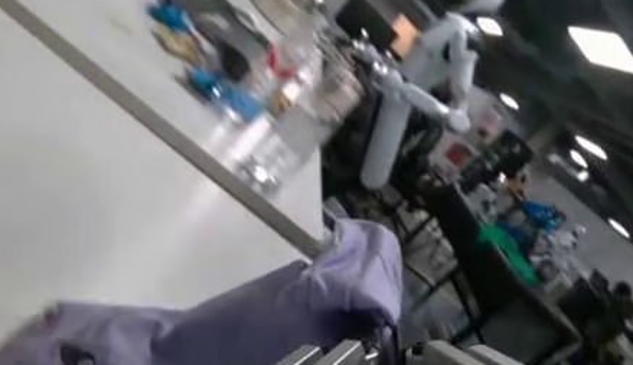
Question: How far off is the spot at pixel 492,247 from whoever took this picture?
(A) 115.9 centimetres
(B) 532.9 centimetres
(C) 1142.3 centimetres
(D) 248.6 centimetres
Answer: D

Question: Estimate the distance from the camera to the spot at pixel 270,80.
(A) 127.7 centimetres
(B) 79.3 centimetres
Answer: B

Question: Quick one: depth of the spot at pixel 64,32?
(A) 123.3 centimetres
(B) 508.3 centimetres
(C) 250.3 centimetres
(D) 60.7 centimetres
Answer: D

